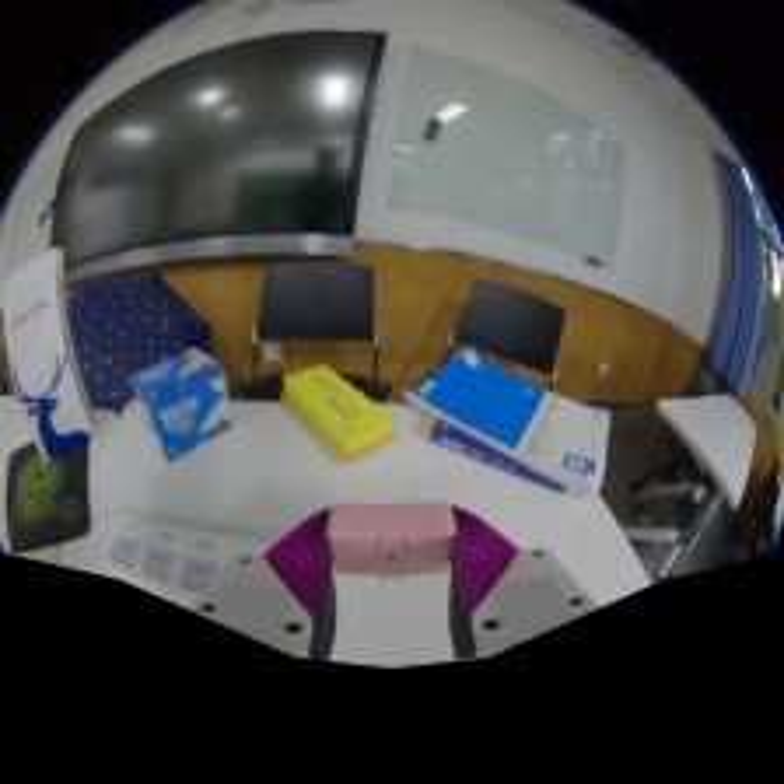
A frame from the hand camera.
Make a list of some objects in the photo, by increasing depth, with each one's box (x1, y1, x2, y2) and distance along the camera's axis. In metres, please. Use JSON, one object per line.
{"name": "blue and white box", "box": [130, 350, 231, 462], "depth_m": 0.289}
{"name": "yellow box", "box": [284, 364, 392, 462], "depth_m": 0.386}
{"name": "blue and white book", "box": [406, 346, 609, 497], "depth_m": 0.397}
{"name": "thick blue book", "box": [424, 416, 564, 494], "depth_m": 0.404}
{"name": "thick blue book", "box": [410, 350, 546, 448], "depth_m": 0.477}
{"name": "black chair", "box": [242, 262, 392, 402], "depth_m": 1.047}
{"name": "black chair", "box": [444, 280, 567, 388], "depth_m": 1.180}

